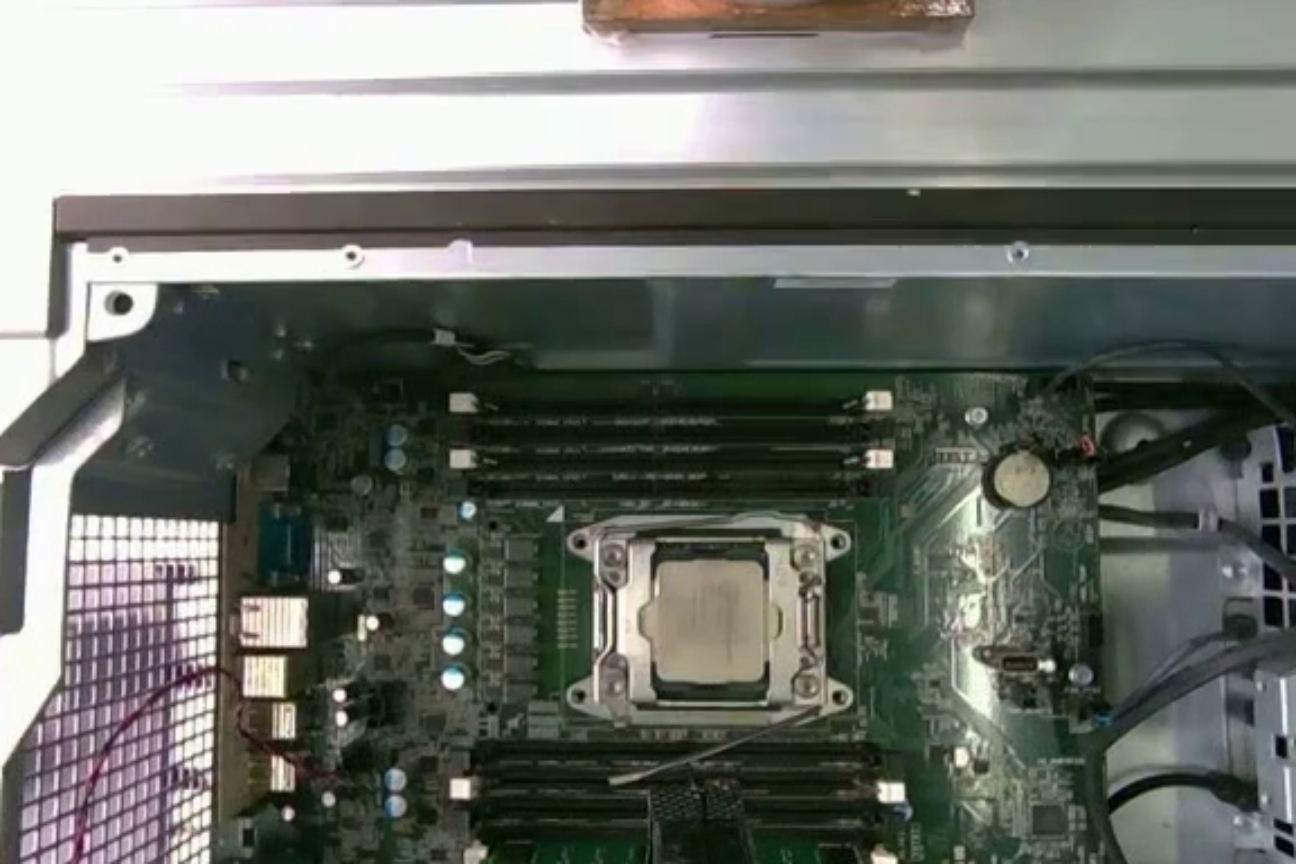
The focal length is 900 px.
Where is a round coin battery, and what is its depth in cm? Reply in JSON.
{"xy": [1022, 475], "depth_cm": 32.1}
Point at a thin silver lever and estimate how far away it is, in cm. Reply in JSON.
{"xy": [707, 754], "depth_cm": 31.8}
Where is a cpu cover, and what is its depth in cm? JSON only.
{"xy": [707, 543], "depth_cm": 32.3}
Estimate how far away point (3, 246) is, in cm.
18.5
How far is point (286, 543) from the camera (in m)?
0.33
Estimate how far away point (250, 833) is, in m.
0.30
